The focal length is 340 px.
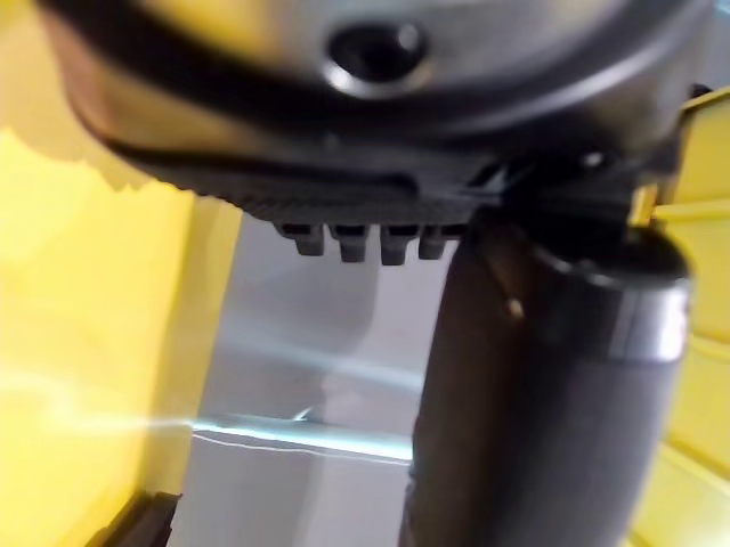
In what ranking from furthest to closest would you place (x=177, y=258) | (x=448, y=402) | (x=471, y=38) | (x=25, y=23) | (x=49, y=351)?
(x=177, y=258)
(x=49, y=351)
(x=25, y=23)
(x=448, y=402)
(x=471, y=38)

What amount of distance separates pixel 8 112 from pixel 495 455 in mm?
186

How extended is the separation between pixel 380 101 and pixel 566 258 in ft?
0.103

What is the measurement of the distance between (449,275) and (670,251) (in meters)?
0.034

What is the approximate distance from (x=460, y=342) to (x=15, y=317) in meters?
0.187

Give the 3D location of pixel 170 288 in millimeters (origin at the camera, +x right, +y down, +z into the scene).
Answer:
(-195, -3, 317)

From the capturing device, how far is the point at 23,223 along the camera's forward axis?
0.137 m

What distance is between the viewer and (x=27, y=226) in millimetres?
140

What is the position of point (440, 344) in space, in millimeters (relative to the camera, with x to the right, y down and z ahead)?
(12, 10, 67)

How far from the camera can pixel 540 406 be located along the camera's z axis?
0.048 metres

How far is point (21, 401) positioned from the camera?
0.153m

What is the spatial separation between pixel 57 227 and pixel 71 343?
0.069 metres

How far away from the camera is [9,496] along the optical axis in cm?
15.2

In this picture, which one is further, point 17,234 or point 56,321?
point 56,321

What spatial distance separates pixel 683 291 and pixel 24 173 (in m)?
0.206

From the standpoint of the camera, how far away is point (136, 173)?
0.224 m

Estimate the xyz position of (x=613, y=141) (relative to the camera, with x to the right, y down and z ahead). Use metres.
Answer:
(0.032, -0.021, 0.047)

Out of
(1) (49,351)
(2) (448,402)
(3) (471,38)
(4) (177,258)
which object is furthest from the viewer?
(4) (177,258)

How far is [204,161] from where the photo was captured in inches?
1.96

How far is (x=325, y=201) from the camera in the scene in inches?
2.39

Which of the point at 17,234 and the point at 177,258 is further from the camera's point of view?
the point at 177,258

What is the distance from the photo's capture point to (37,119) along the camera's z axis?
0.433 feet
